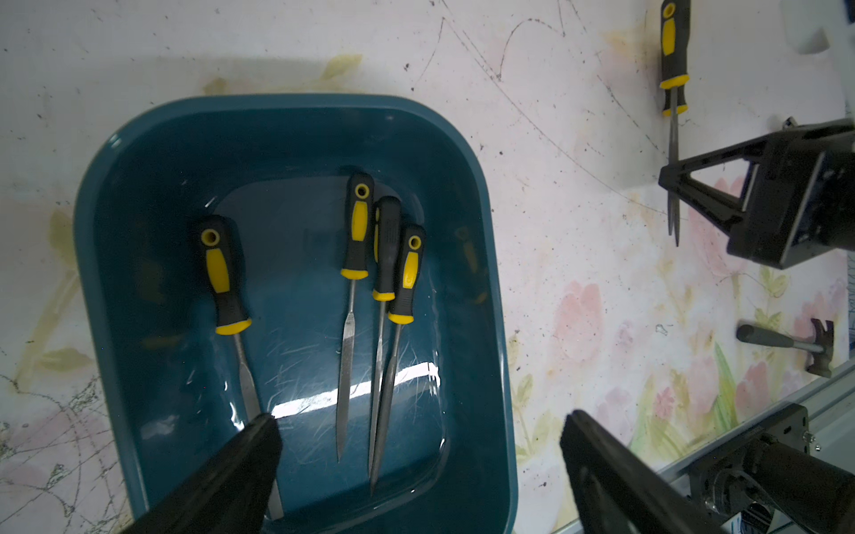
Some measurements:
the storage box @ (x=495, y=324) left/right from fingers	Right 0.04 metres.
fingertip plane to the storage box @ (x=495, y=324)	0.06 metres.
